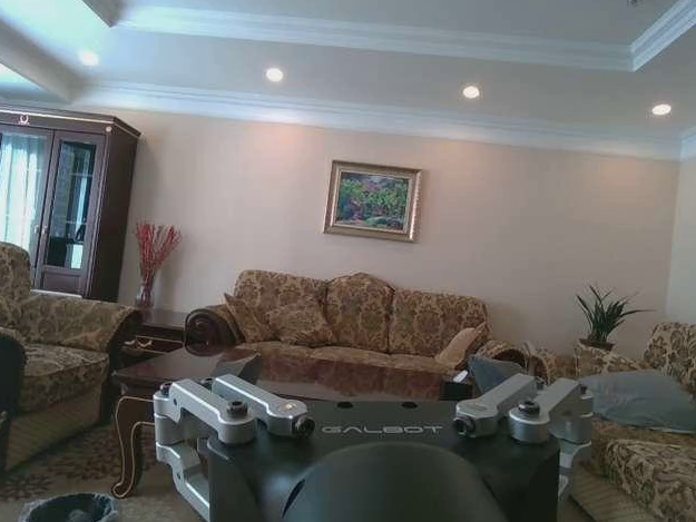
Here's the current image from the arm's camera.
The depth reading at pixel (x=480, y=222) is 3.80 m.
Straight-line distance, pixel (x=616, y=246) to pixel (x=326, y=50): 2.88 m.
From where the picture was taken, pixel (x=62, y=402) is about 2.04 m away.
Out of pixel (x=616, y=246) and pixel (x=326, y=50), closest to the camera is pixel (x=326, y=50).
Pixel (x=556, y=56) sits 2.81 m from the camera.
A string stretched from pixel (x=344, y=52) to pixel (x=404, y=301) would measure 1.89 m.
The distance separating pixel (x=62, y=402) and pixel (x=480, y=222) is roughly 3.22 m.
